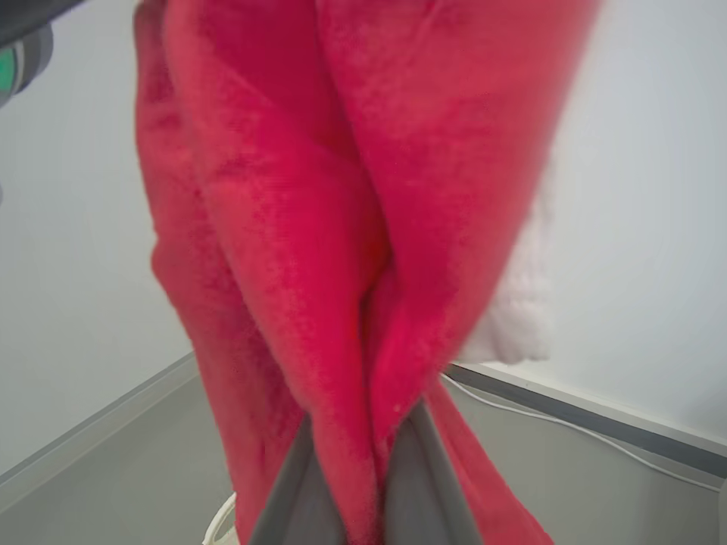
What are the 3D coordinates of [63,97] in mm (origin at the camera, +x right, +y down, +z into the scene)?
(-459, -269, 544)

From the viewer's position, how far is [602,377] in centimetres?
60.5

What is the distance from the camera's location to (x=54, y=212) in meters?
0.574

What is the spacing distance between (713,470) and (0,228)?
1145 mm

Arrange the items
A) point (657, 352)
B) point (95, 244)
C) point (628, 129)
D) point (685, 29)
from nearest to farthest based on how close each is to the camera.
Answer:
point (685, 29) < point (628, 129) < point (657, 352) < point (95, 244)

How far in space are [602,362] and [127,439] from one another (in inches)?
34.46

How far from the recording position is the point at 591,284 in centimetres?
54.9

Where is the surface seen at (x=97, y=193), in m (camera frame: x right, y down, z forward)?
(-0.455, -0.135, 0.617)

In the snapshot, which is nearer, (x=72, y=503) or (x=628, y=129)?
(x=628, y=129)

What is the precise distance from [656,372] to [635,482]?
0.596 feet

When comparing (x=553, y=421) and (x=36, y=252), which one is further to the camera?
(x=553, y=421)

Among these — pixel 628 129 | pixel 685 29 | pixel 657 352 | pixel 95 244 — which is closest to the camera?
pixel 685 29

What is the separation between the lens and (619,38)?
15.97 inches

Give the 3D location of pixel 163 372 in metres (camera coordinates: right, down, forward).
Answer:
(-0.444, 0.223, 0.806)

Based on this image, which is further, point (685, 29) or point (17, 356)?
point (17, 356)

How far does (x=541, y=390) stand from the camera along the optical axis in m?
0.682

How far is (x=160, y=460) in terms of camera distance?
0.658 metres

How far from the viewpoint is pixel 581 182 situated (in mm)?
496

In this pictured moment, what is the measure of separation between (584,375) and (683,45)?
0.484 metres

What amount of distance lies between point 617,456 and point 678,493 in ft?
0.293

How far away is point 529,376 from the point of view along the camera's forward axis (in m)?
0.684

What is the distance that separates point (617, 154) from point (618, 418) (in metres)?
0.440

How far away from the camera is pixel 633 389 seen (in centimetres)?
58.4
